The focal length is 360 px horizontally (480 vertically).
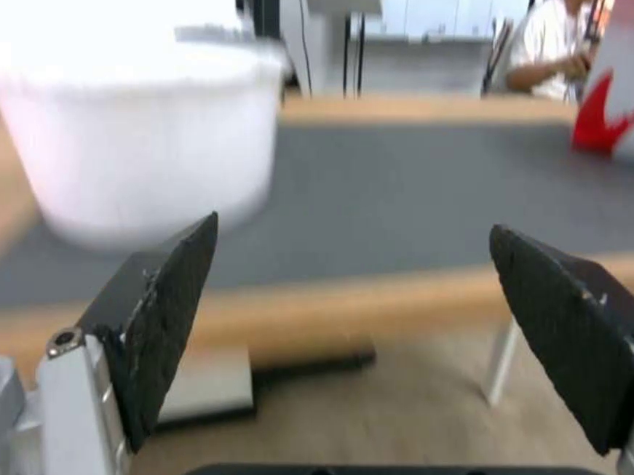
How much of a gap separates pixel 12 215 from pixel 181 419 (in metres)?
0.914

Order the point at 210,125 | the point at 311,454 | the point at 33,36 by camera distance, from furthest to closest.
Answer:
the point at 311,454, the point at 33,36, the point at 210,125

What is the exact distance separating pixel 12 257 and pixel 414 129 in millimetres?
514

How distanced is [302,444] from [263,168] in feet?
2.945

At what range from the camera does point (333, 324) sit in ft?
0.787

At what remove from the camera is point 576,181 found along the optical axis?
41.5 centimetres

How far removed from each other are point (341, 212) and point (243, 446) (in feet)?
2.974

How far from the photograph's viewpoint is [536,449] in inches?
42.42

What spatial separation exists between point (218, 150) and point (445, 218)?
0.667 feet

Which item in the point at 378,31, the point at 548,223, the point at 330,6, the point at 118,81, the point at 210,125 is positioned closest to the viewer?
the point at 118,81

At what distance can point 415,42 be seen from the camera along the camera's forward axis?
297.7 centimetres

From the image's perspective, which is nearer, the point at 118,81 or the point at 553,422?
the point at 118,81

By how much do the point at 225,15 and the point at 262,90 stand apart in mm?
576

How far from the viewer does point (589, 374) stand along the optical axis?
0.078 meters

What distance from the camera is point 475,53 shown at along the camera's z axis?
3287mm

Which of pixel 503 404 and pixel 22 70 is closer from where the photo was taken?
pixel 22 70

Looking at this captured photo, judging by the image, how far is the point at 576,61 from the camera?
1.684 meters

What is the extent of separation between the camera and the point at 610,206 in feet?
1.188

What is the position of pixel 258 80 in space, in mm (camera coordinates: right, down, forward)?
(-45, -91, 272)

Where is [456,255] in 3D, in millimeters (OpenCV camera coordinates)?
(110, 11, 275)

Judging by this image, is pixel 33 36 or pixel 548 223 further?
pixel 33 36

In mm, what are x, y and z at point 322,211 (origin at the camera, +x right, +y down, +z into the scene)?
(6, -18, 321)

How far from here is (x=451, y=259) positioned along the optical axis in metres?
0.271
